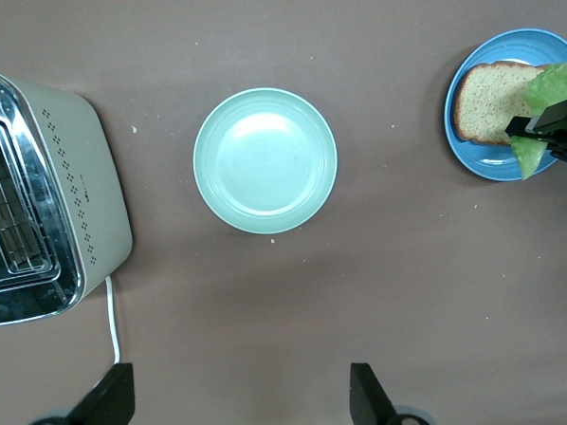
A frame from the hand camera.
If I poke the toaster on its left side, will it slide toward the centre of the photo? Yes
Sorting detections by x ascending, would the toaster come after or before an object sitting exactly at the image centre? Before
